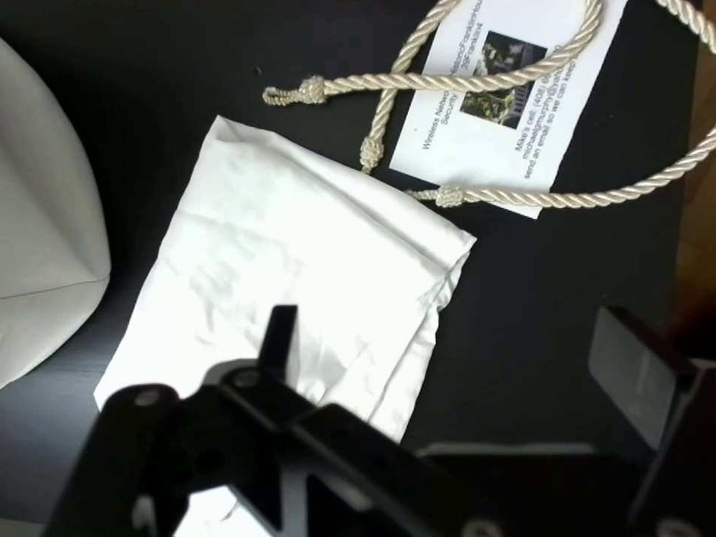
> Quick one: depth of the white fabric cloth at (x=307, y=246)? Give it in cm. Reply in plain English.
The z-distance from the camera to the white fabric cloth at (x=307, y=246) is 45.9cm.
> Now find how far the point at (x=429, y=195) is from the point at (x=491, y=274). Give it in cm. Reply in plain English.
The point at (x=491, y=274) and the point at (x=429, y=195) are 8.6cm apart.
> Camera distance of the point at (x=30, y=425)? Give it in cm. Reply in plain English.
The point at (x=30, y=425) appears at a camera distance of 55.3cm.
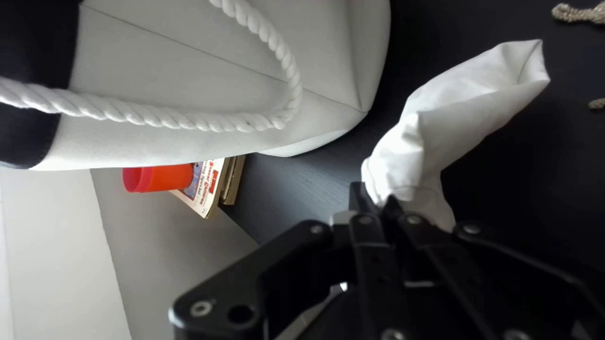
> Quick one: depth of the point at (x=552, y=146)? Give it in cm. Reply in plain English.
The z-distance from the camera to the point at (x=552, y=146) is 33.8cm.
> Now find how far the red cup at (x=158, y=178) is from the point at (x=416, y=147). Give it in cm. Reply in plain English.
The point at (x=416, y=147) and the red cup at (x=158, y=178) are 58.2cm apart.
> Camera distance of the red cup at (x=158, y=178)? Give it in cm. Reply in plain English.
The red cup at (x=158, y=178) appears at a camera distance of 64.2cm.
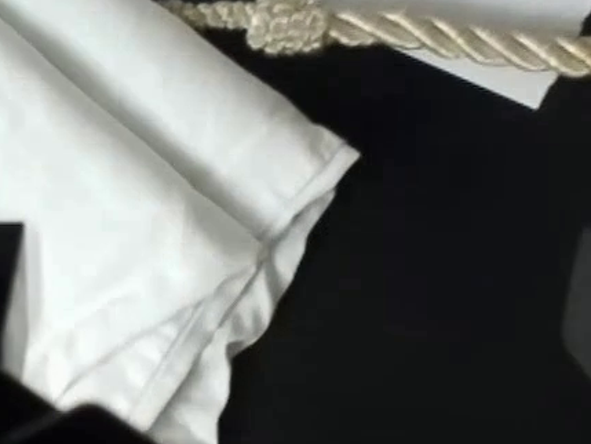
> Quick one: depth of the point at (x=404, y=276)? Give it in cm. Reply in plain English.
The z-distance from the camera to the point at (x=404, y=276) is 30.6cm.
> Now find how far the point at (x=204, y=221) is from the point at (x=237, y=215). Give it in cm. Reply in plain English.
The point at (x=237, y=215) and the point at (x=204, y=221) are 1.2cm apart.
> Camera distance of the point at (x=48, y=388)? Give it in cm. Reply in plain English.
The point at (x=48, y=388) appears at a camera distance of 28.9cm.
